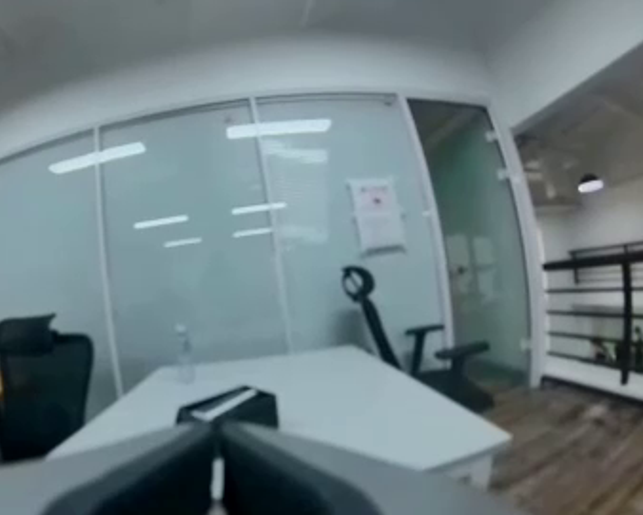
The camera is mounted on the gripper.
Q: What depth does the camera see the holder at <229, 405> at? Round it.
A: The holder at <229, 405> sits about 56 centimeters away.
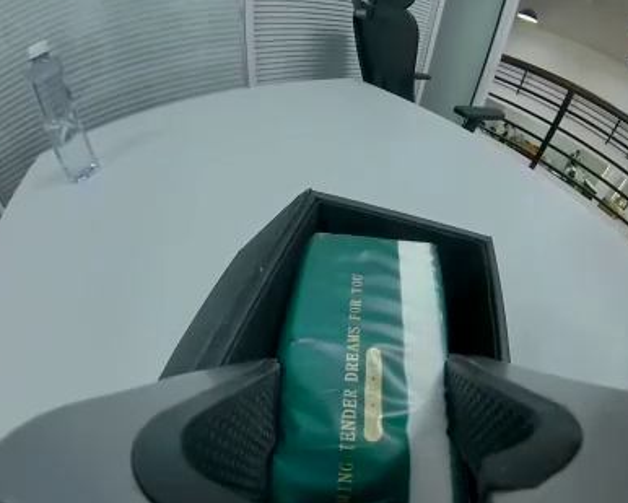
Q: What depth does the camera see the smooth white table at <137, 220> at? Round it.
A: The smooth white table at <137, 220> sits about 28 centimeters away.
